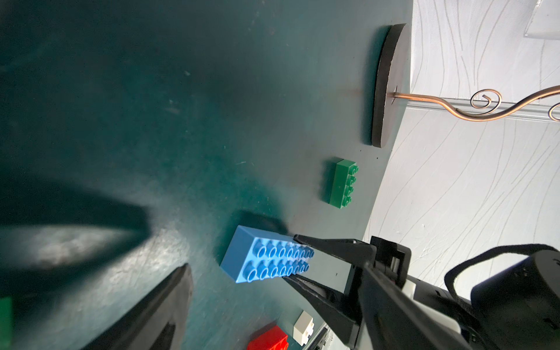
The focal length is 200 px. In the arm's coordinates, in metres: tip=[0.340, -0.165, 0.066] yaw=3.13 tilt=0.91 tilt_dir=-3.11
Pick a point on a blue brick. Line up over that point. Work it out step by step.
Blue brick: at (263, 254)
Where the gripper would land: (211, 231)
Error right in the picture ≈ 0.024 m
Error up in the picture ≈ -0.025 m
Picture right, in the arm's axes = (cos(yaw), sin(yaw)) = (cos(3.13), sin(3.13)) = (-1.000, 0.012)
Picture up, in the arm's axes = (-sin(yaw), cos(yaw)) = (-0.012, -1.000)
Move = error right × picture right + error up × picture up = 0.024 × (-1.000, 0.012) + (-0.025) × (-0.012, -1.000) = (-0.024, 0.025) m
Goal = tip + move = (0.340, -0.165) + (-0.024, 0.025) = (0.316, -0.140) m
Length of the move = √((-0.024)² + 0.025²) = 0.035 m
Lined up before moving (within 0.02 m)? 0.035 ≥ 0.02, so no
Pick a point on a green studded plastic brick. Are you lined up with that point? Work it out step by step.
Green studded plastic brick: at (347, 168)
Where the gripper would land: (211, 231)
Error right in the picture ≈ 0.198 m
Error up in the picture ≈ -0.024 m, ignoring height (the point only appears above the landing spot because of the viewpoint)
Picture right, in the arm's axes = (cos(yaw), sin(yaw)) = (cos(3.13), sin(3.13)) = (-1.000, 0.012)
Picture up, in the arm's axes = (-sin(yaw), cos(yaw)) = (-0.012, -1.000)
Move = error right × picture right + error up × picture up = 0.198 × (-1.000, 0.012) + (-0.024) × (-0.012, -1.000) = (-0.198, 0.026) m
Goal = tip + move = (0.340, -0.165) + (-0.198, 0.026) = (0.142, -0.139) m
Length of the move = √((-0.198)² + 0.026²) = 0.200 m
Lined up (within 0.02 m)? 0.200 ≥ 0.02, so no
